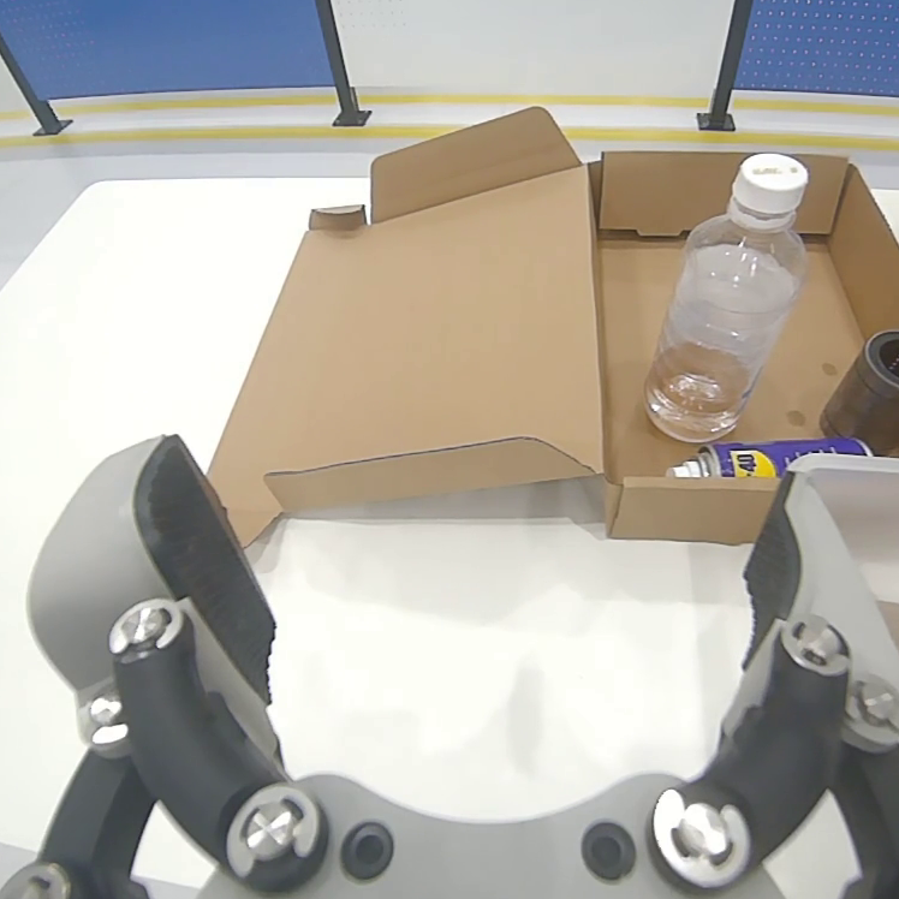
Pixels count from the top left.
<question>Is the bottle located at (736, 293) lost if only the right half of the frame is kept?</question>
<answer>no</answer>
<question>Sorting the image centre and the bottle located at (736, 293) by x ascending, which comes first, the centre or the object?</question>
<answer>the centre</answer>
